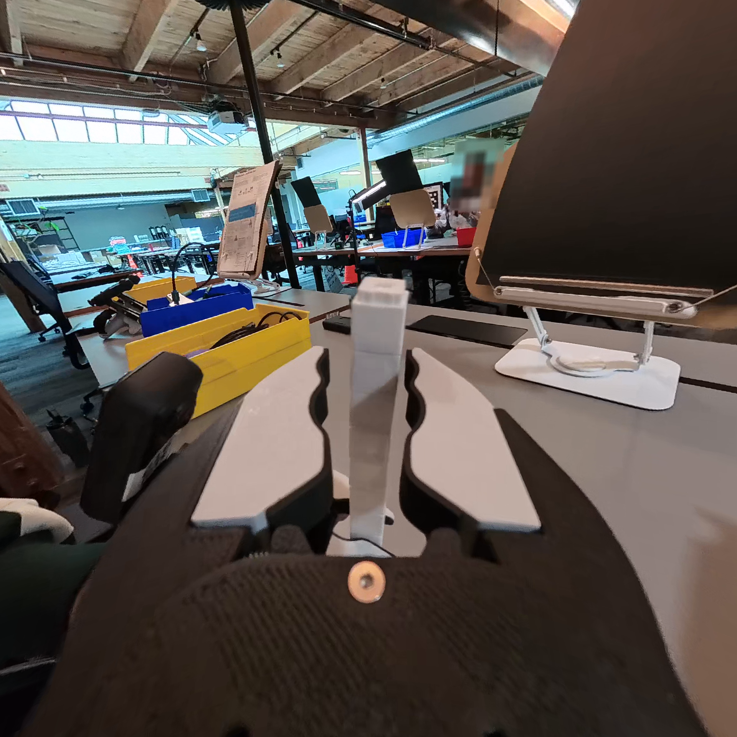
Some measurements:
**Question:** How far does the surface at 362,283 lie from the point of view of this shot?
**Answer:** approximately 12.1 cm

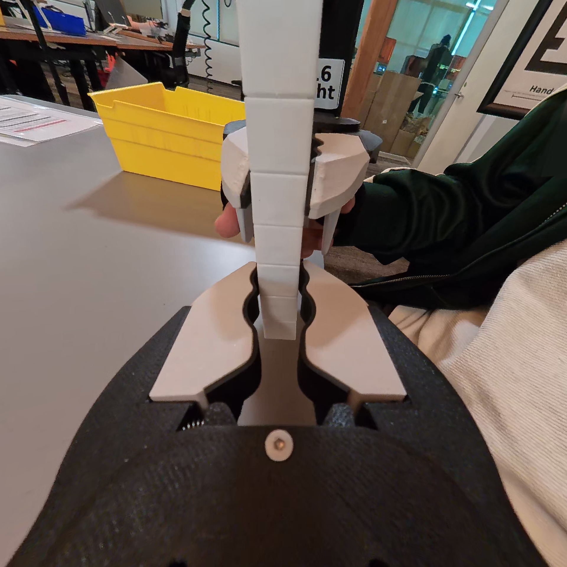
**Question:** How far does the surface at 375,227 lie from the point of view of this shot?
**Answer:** approximately 26.8 cm

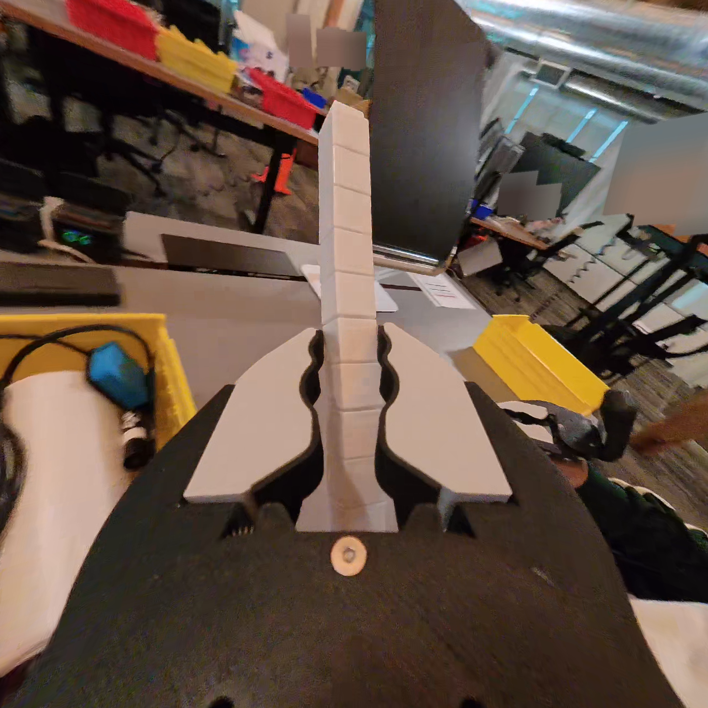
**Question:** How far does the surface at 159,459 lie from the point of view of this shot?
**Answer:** approximately 7.1 cm

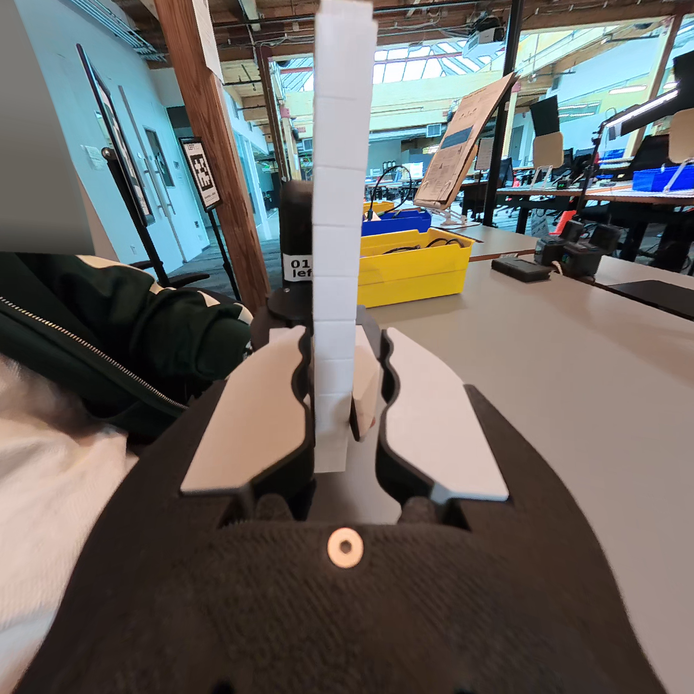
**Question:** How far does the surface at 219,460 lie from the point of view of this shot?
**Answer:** approximately 6.9 cm

